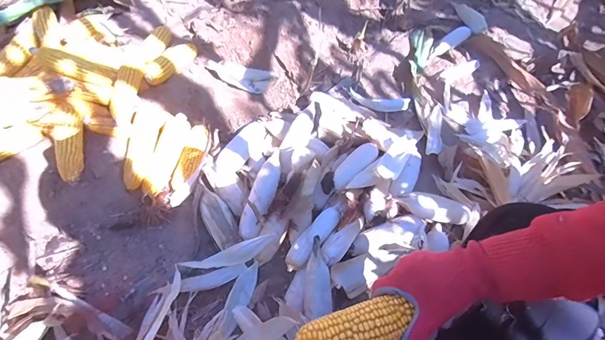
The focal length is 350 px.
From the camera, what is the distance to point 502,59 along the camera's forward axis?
1160 millimetres

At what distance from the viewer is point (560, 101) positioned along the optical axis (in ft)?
3.367

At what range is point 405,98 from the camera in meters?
1.062

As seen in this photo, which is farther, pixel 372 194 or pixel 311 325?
pixel 372 194

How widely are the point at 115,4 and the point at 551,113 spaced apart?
1370mm

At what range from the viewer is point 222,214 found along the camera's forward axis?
77.3cm

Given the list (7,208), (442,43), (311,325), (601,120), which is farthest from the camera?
(442,43)

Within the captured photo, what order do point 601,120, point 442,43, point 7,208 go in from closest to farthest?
point 7,208
point 601,120
point 442,43

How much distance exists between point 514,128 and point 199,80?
35.43 inches

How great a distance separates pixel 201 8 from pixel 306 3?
1.153 feet

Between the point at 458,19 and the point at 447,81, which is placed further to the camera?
the point at 458,19

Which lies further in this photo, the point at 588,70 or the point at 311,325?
the point at 588,70

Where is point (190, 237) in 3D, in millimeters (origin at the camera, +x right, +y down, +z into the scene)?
(-255, 153, 793)

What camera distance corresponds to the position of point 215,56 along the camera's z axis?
1000 mm

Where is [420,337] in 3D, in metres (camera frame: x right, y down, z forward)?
(0.120, 0.171, 0.355)

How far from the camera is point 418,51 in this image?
3.912ft

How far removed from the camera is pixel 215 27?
1.080 m

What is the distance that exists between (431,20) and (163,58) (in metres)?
0.983

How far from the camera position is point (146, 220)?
0.805m

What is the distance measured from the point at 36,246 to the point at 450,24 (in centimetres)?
140.5

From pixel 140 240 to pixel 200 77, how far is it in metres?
0.442

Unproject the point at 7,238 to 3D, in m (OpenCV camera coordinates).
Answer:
(-0.599, 0.140, 0.708)

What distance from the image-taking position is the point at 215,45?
1.021 meters
